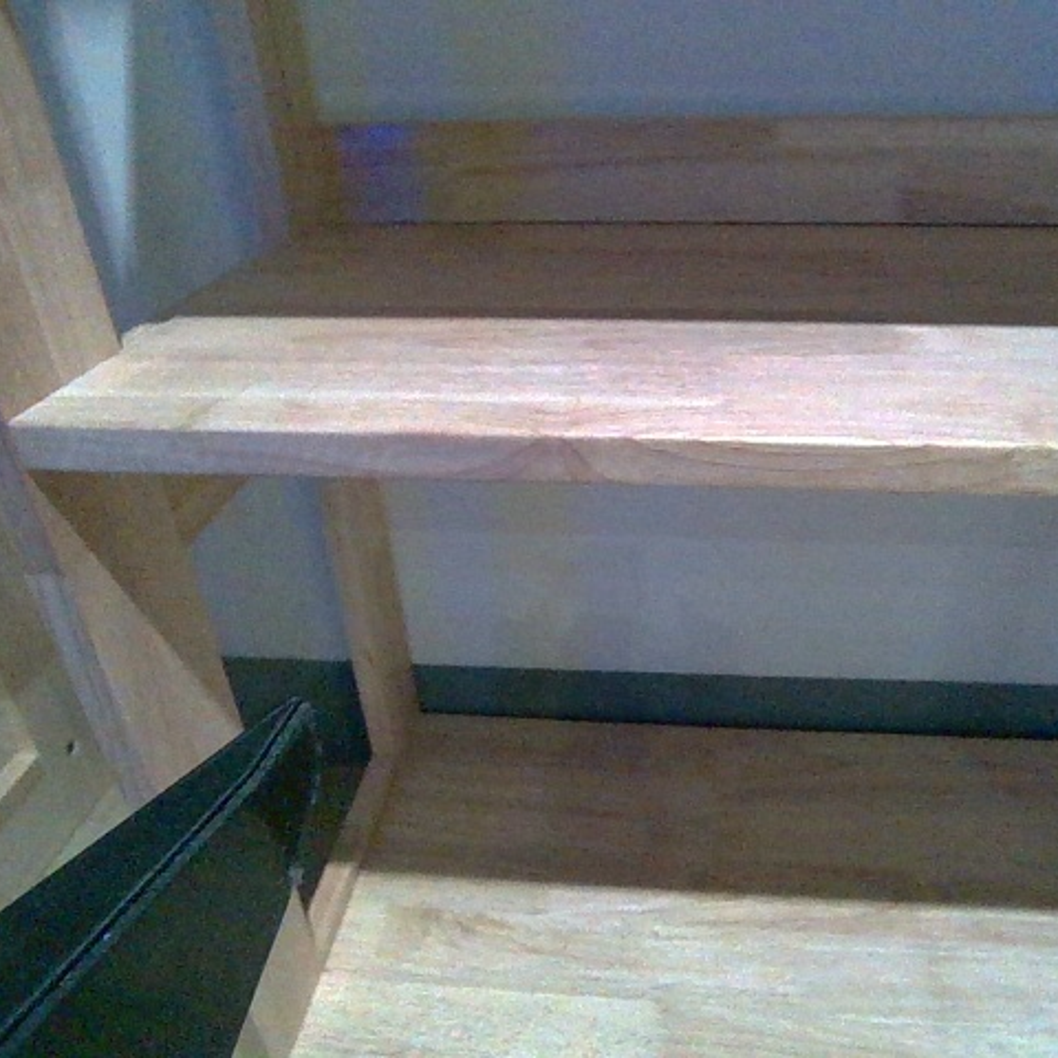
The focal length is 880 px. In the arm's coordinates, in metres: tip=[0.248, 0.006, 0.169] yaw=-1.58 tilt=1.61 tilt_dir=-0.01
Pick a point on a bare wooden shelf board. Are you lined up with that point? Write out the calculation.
Bare wooden shelf board: pixel (682, 406)
Going straight down, the gripper lands at: (682, 984)
Error right in the picture ≈ 0.013 m
Error up in the picture ≈ 0.192 m
Picture right, in the arm's axes = (cos(yaw), sin(yaw)) = (cos(-1.58), sin(-1.58)) = (-0.009, -1.000)
Picture up, in the arm's axes = (-sin(yaw), cos(yaw)) = (1.000, -0.009)
Move = error right * picture right + error up * picture up = 0.013 * (-0.009, -1.000) + 0.192 * (1.000, -0.009) = (0.192, -0.015) m
Target = tip + move = (0.248, 0.006) + (0.192, -0.015) = (0.440, -0.009) m
Length of the move = sqrt(0.192^2 + (-0.015)^2) = 0.193 m
Lined up (within 0.02 m)? 0.193 >= 0.02, so no
